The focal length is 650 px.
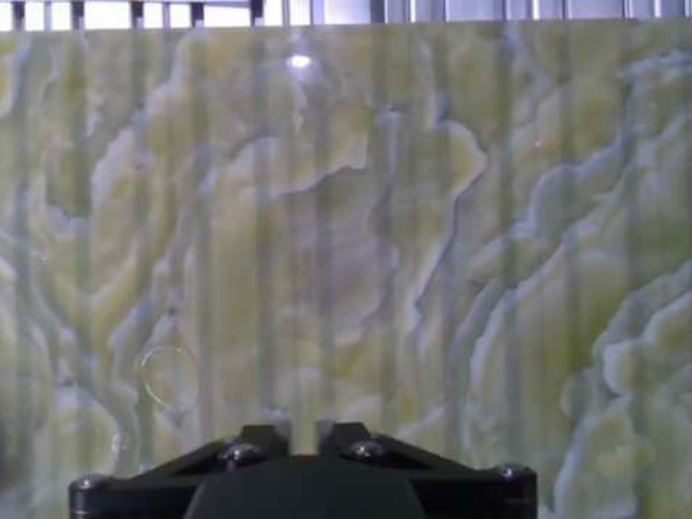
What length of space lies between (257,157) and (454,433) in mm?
222

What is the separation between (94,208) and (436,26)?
25.6cm

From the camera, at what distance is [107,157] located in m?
0.426

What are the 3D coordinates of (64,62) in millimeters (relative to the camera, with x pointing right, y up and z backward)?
(-188, 131, -427)

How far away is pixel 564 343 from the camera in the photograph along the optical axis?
431 millimetres

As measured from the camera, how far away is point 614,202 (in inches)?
17.09

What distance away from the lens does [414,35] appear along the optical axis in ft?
1.422

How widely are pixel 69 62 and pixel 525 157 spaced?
12.14 inches

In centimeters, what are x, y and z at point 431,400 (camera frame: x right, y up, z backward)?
(5.6, -9.2, -42.8)

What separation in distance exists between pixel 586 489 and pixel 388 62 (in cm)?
30.5

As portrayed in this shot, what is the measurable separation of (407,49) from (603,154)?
14.6 cm

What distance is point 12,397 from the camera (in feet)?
1.383

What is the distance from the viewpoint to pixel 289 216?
42.8 cm

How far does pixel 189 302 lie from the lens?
0.426 m

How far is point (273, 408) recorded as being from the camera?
426 mm

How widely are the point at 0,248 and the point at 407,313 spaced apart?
0.892 ft

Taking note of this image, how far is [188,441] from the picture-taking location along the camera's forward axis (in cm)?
42.4

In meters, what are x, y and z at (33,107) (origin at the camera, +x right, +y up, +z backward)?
(-0.208, 0.101, -0.426)
